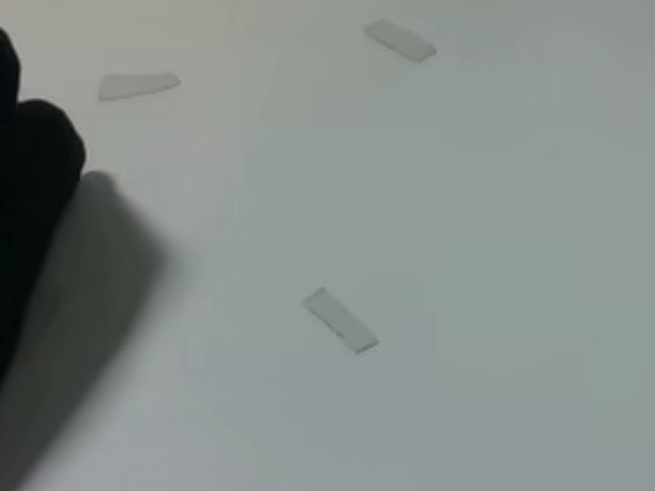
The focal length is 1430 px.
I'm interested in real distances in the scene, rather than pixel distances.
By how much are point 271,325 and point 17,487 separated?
0.097 meters

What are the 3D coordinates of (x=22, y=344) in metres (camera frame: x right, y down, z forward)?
(-0.100, 0.033, 0.482)

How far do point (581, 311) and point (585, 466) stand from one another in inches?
2.56

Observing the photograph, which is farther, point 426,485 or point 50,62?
point 50,62

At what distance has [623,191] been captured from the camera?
0.518 metres

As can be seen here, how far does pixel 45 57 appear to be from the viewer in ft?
1.955

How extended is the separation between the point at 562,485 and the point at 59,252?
0.652 feet

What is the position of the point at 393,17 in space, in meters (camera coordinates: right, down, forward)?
(0.028, -0.095, 0.601)

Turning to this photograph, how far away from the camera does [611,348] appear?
46.4 centimetres

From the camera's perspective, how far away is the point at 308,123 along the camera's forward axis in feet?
1.828

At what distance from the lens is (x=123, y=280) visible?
0.502m

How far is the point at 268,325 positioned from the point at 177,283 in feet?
0.127

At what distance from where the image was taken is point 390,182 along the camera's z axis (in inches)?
20.88

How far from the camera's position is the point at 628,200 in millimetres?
515

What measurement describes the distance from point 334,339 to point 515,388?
63 mm

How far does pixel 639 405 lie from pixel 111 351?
0.174 meters

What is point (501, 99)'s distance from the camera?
0.560 meters

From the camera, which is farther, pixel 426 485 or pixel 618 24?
pixel 618 24

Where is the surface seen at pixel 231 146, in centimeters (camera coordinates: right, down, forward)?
(-3.6, -3.7, 55.0)

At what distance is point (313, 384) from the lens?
0.463m
